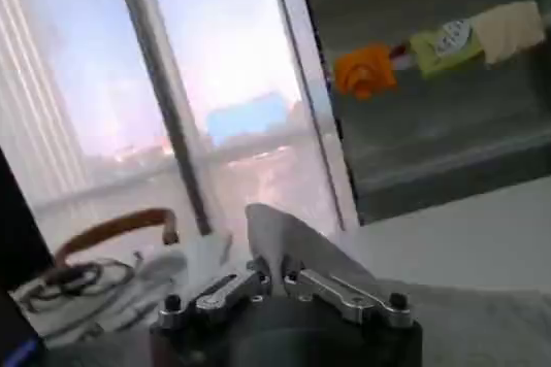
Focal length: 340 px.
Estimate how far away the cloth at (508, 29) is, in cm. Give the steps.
True span ≈ 18.9 cm
Opposite edges: (480, 41), (540, 17)
Span in pixels = √((540 − 480)² + (41 − 17)²) = 65 px
Depth = focal length × true span ÷ span in pixels = 340 × 18.9 ÷ 65 = 98.9 cm
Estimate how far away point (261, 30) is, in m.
1.63
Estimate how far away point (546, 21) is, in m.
1.04
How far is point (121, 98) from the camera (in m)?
1.77
